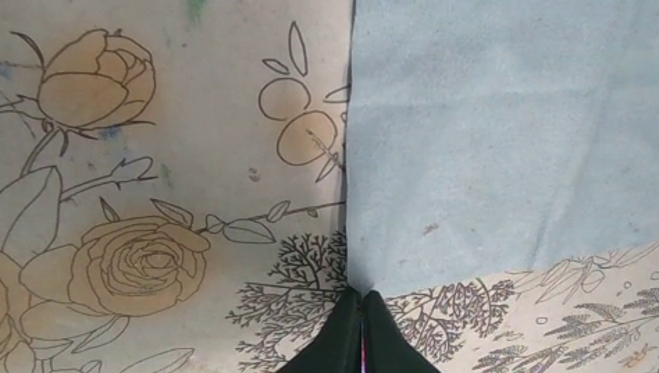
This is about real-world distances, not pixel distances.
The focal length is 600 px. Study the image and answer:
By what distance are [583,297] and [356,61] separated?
0.121 meters

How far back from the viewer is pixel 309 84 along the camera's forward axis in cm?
11.4

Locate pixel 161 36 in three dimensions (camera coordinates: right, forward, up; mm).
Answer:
(-27, 101, 24)

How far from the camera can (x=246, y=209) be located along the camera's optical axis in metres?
0.125

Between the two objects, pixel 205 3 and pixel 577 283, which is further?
pixel 577 283

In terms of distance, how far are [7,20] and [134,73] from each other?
19 millimetres

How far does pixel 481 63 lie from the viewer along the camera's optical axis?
0.408 feet

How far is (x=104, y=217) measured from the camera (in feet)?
0.376

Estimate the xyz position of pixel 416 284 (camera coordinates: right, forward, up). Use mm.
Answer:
(23, 155, -26)

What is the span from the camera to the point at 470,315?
17.1 centimetres

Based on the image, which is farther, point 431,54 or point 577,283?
point 577,283

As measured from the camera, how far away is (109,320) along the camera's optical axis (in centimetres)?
12.8

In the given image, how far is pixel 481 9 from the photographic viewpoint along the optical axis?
118 millimetres

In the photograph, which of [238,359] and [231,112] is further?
[238,359]

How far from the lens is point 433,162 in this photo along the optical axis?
135 millimetres

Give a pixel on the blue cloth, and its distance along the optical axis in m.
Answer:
[559,64], 0.132 m

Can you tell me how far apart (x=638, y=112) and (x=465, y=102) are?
54 mm

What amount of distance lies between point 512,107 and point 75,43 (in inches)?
3.50
